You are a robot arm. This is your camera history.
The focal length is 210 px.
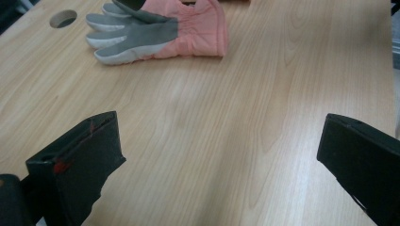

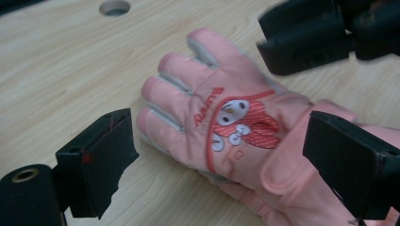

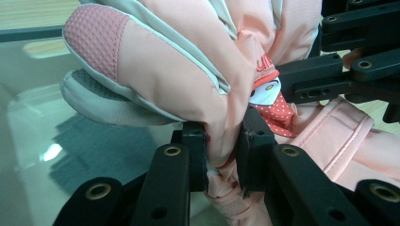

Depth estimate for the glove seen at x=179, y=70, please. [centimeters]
~6.5 cm
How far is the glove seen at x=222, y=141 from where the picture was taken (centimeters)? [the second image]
~14.5 cm
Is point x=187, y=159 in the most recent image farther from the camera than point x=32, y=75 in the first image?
no
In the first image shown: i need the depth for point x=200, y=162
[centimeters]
~22.2 cm
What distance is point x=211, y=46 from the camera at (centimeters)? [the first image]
~26.3 cm
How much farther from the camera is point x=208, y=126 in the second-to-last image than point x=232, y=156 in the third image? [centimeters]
5.5 cm
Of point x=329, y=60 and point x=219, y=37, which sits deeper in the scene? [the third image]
point x=329, y=60
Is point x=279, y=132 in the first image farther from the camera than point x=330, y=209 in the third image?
yes
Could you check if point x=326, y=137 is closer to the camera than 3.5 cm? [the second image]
no
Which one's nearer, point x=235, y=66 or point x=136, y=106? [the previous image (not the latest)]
point x=235, y=66
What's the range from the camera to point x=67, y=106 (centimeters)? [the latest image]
~25.5 cm
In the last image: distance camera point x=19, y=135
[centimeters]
~22.7 cm
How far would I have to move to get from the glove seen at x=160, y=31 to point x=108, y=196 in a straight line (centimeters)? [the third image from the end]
~21.0 cm
